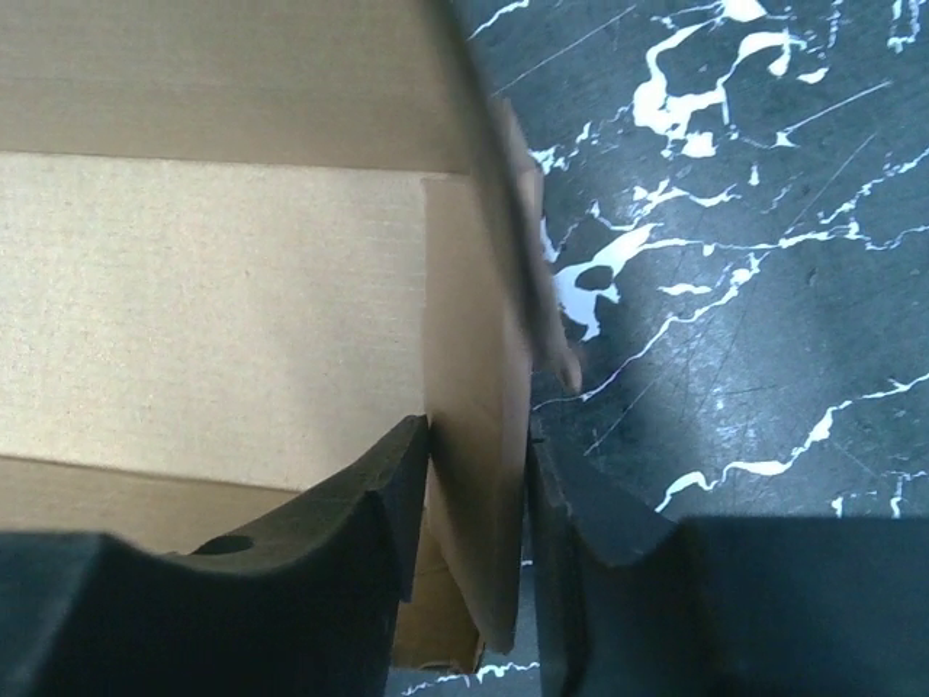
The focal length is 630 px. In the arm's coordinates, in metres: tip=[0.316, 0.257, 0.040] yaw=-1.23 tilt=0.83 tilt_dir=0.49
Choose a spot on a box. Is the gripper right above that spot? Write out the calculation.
Box: at (195, 204)
Where the gripper would land: (473, 429)
Gap right in the picture ≈ -0.077 m
Gap up in the picture ≈ 0.057 m
Picture right, in the arm's axes = (cos(yaw), sin(yaw)) = (cos(-1.23), sin(-1.23)) = (0.334, -0.942)
Picture up, in the arm's axes = (-sin(yaw), cos(yaw)) = (0.942, 0.334)
Move = gap right * picture right + gap up * picture up = -0.077 * (0.334, -0.942) + 0.057 * (0.942, 0.334) = (0.028, 0.092) m
New position = tip + move = (0.316, 0.257) + (0.028, 0.092) = (0.344, 0.349) m
Distance to move = sqrt(0.028^2 + 0.092^2) = 0.096 m
Lined up (within 0.02 m)? 0.096 >= 0.02, so no
